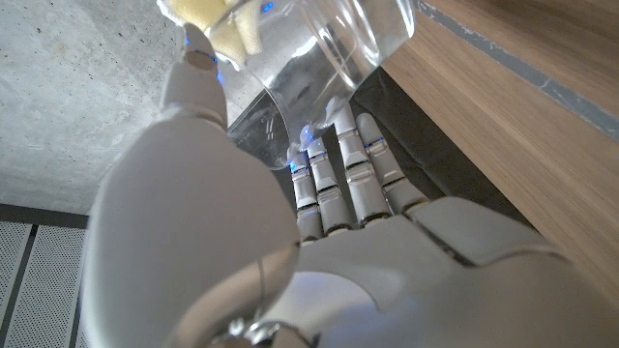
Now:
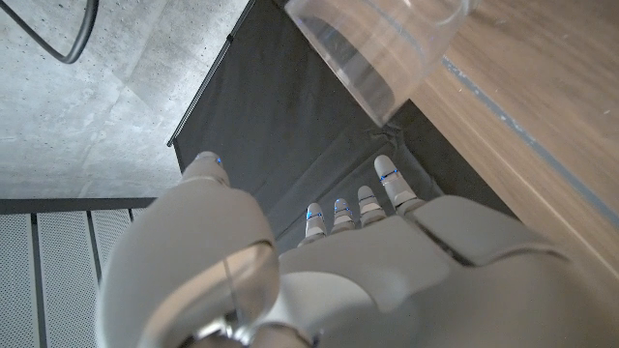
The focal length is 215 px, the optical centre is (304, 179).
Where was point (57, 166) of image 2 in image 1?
[74, 180]
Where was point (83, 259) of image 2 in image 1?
[68, 285]
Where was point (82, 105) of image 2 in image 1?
[115, 125]
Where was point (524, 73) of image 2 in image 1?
out of view
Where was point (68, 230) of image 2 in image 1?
[63, 248]
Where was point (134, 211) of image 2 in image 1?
hidden
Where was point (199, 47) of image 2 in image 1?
[239, 88]
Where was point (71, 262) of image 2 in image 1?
[53, 286]
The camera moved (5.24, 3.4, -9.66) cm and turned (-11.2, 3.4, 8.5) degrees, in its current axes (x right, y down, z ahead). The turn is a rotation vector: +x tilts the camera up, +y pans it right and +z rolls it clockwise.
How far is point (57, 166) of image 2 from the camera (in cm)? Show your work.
Match in image 1: (74, 180)
Lens distortion: small
With the camera's turn undone = (74, 180) rotated by (11.2, -3.4, -8.5) degrees = (44, 174)
Parallax in x = 44 - 57 = -13 px
Pixels from centre = 44 - 304 = -260 px
Depth = (focal length * move right - pixels from centre * move ahead) / parallax = (215 * 5.24 - (-260) * (-9.66)) / (-13) = (1126.6 - 2511.6) / (-13) = -1385 / (-13) = 106.5 cm
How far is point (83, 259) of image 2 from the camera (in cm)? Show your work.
Match in image 1: (68, 285)
Lens distortion: small, but non-square pixels can throw off triangulation
Depth: about 112.9 cm
